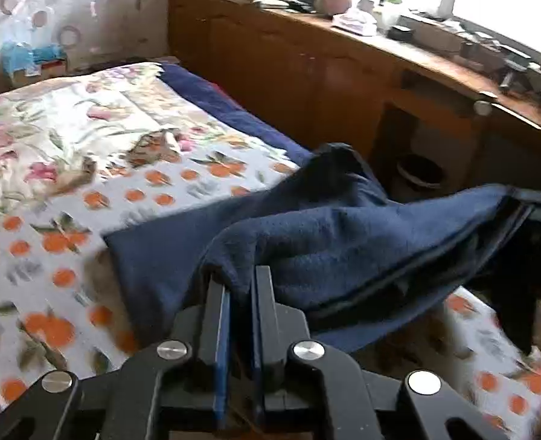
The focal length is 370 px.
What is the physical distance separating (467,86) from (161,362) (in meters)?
1.20

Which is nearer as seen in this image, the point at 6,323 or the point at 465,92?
the point at 6,323

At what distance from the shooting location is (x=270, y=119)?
5.318ft

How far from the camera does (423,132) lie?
1.43 meters

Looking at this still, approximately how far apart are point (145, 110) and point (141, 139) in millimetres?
188

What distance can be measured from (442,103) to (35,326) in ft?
4.02

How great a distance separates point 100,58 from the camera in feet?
5.46

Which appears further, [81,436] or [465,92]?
[465,92]

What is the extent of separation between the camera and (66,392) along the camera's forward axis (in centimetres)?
6.3

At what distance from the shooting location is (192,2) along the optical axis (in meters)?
1.65

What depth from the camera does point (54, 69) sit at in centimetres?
135.0

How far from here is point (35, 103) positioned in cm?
94.3

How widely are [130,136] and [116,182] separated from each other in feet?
1.86

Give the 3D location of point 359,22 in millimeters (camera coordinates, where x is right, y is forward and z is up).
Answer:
(351, 1247, 738)

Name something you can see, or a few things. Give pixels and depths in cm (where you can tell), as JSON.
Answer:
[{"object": "floral quilt", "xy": [22, 138], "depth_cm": 79.7}, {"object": "navy garment", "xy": [329, 241]}, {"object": "wooden bench", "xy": [372, 66], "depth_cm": 119.6}]

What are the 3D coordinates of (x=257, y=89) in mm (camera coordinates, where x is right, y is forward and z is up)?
(-54, 1604, 583)

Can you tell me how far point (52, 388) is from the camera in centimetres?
6.3

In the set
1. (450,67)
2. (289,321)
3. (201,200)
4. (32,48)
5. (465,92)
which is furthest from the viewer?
(32,48)
